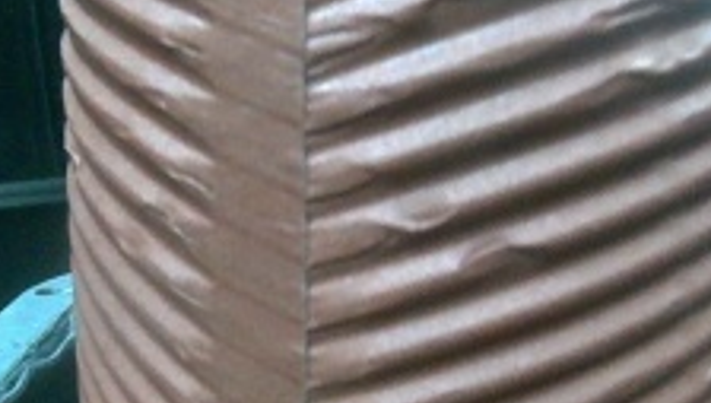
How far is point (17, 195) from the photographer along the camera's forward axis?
3.729 ft

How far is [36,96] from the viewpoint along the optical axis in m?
1.202

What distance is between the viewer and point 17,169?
1163 mm

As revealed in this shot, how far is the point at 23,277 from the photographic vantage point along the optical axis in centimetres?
117.1
